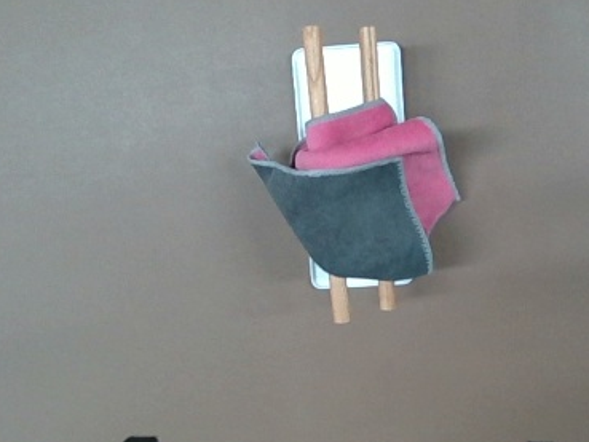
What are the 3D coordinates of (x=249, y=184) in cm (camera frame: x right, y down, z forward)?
(-4.3, -3.7, 64.0)

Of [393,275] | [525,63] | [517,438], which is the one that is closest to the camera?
[393,275]

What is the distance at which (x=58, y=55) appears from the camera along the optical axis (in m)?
0.651

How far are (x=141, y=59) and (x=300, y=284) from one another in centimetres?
27.3

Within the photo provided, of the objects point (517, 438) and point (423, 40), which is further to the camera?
point (517, 438)

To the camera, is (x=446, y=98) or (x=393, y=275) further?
(x=446, y=98)

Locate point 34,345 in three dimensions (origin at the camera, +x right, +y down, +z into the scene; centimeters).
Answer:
(-27.4, 13.4, 69.9)

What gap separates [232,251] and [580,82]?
38.8cm

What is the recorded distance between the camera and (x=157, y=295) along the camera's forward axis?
2.202 ft

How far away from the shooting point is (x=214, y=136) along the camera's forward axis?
0.639 m

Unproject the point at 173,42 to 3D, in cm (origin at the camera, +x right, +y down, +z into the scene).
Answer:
(-11.6, -17.4, 63.3)

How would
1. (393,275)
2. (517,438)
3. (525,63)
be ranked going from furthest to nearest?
(517,438) > (525,63) > (393,275)

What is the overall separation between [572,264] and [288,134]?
1.041 feet

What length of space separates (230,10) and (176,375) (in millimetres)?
381

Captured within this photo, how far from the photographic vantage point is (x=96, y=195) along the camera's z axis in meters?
0.666

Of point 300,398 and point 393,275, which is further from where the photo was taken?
point 300,398

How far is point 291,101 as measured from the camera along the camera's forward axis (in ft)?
2.042

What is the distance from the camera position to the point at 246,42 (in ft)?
2.039

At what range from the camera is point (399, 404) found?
649 mm

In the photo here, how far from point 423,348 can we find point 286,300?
0.153 m

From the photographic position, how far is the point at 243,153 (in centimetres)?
63.7

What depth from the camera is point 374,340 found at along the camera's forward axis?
64.3 centimetres

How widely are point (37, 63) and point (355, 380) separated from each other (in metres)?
0.454
